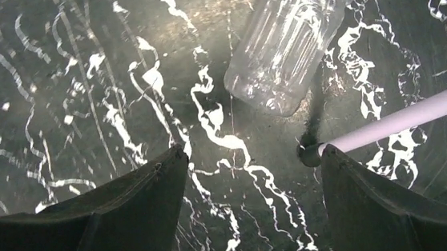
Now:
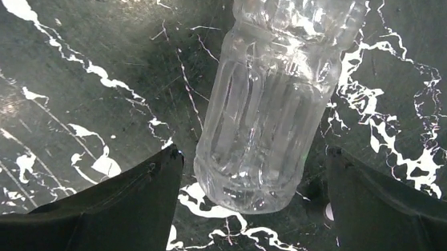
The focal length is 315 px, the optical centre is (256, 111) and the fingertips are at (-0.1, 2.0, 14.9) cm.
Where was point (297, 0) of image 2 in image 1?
out of view
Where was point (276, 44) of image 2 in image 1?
out of view
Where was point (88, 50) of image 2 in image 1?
out of view
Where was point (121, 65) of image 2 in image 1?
[186, 3]
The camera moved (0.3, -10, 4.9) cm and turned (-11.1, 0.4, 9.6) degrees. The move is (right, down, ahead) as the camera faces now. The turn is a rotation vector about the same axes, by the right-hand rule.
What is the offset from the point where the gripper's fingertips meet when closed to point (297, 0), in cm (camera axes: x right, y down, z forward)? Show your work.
Match in image 1: out of view, so can't triangulate
Depth ≈ 13.8 cm
Right of the camera = (x - centre x) × depth / focal length = (297 - 256) × 13.8 / 315 = 1.8 cm
Down from the camera = (y - centre y) × depth / focal length = (0 - 111) × 13.8 / 315 = -4.9 cm
From the fingertips = (right, down, depth) - fingertips = (1.8, -4.9, 13.8) - (-0.1, 2.0, 14.9) = (1.9, -6.9, -1.1) cm
Is that point where the fingertips would close? no
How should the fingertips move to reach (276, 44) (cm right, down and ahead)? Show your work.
Match in image 1: out of view, so can't triangulate
Depth ≈ 14.3 cm
Right of the camera = (x - centre x) × depth / focal length = (276 - 256) × 14.3 / 315 = 0.9 cm
Down from the camera = (y - centre y) × depth / focal length = (44 - 111) × 14.3 / 315 = -3.0 cm
From the fingertips = (right, down, depth) - fingertips = (0.9, -3.0, 14.3) - (-0.1, 2.0, 14.9) = (1.0, -5.0, -0.6) cm
Is that point where the fingertips would close? no
